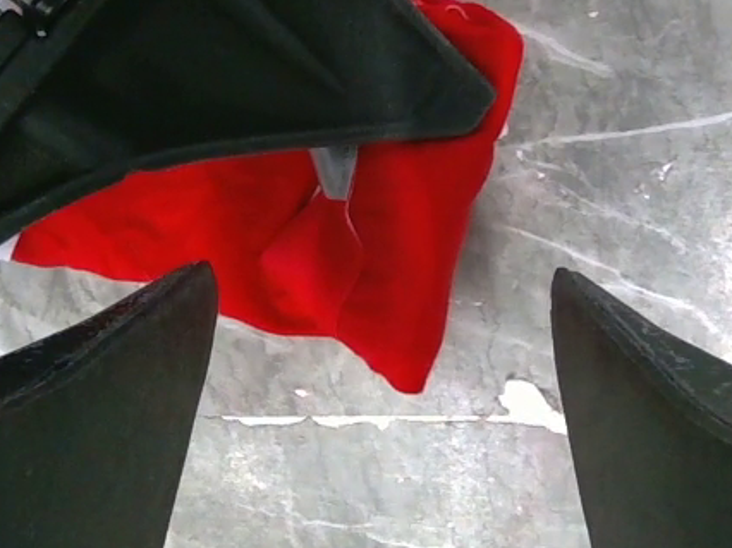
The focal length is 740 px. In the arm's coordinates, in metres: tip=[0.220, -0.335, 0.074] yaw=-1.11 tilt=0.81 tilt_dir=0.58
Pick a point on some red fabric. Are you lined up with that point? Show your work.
Red fabric: pixel (335, 268)
Where the gripper would land if lowered vertically: (396, 266)
Offset right in the image ≈ -0.016 m
Offset up in the image ≈ -0.002 m
Image right, in the arm's axes = (cos(yaw), sin(yaw)) = (cos(-1.11), sin(-1.11)) = (0.445, -0.896)
Image up, in the arm's axes = (-sin(yaw), cos(yaw)) = (0.896, 0.445)
Move = offset right × image right + offset up × image up = -0.016 × (0.445, -0.896) + (-0.002) × (0.896, 0.445) = (-0.009, 0.013) m
New position = tip + move = (0.220, -0.335) + (-0.009, 0.013) = (0.211, -0.322) m
Length of the move = √((-0.009)² + 0.013²) = 0.016 m
Lined up (within 0.02 m)? 0.016 < 0.02, so yes
